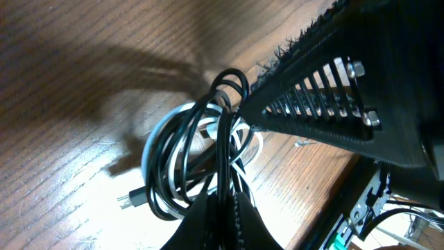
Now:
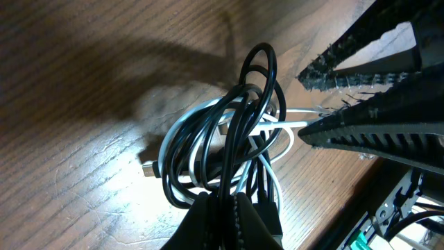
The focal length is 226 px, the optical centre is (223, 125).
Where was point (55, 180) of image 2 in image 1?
[20, 214]
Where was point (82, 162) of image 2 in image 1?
[49, 192]
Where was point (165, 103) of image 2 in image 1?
[133, 127]
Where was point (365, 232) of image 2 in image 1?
[342, 234]
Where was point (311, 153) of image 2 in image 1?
[283, 162]
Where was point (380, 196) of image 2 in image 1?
[353, 197]
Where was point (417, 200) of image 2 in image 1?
[387, 198]
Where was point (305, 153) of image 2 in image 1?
[278, 163]
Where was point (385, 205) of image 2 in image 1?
[358, 206]
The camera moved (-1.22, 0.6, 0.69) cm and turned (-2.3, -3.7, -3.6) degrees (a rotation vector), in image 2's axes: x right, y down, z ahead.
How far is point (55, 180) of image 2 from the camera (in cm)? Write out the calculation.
Match in image 1: (20, 214)
Lens distortion: small
With the camera's turn undone = (20, 214) rotated by (2.3, 3.7, 3.6) degrees = (43, 188)
Shift in x = 43 − 55 = -12 px
Pixels from centre = 43 − 223 = -180 px
Depth = (focal length × move right − pixels from centre × move ahead) ÷ shift = (226 × (-1.22) − (-180) × 0.69) ÷ (-12) = (-275.72 − (-124.2)) ÷ (-12) = -151.52 ÷ (-12) = 12.6 cm
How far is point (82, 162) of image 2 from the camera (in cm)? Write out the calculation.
Match in image 1: (49, 192)
Lens distortion: small
With the camera's turn undone = (49, 192) rotated by (2.3, 3.7, 3.6) degrees = (69, 169)
Shift in x = 69 − 82 = -13 px
Pixels from centre = 69 − 223 = -154 px
Depth = (focal length × move right − pixels from centre × move ahead) ÷ shift = (226 × (-1.22) − (-154) × 0.69) ÷ (-13) = (-275.72 − (-106.26)) ÷ (-13) = -169.46 ÷ (-13) = 13.0 cm
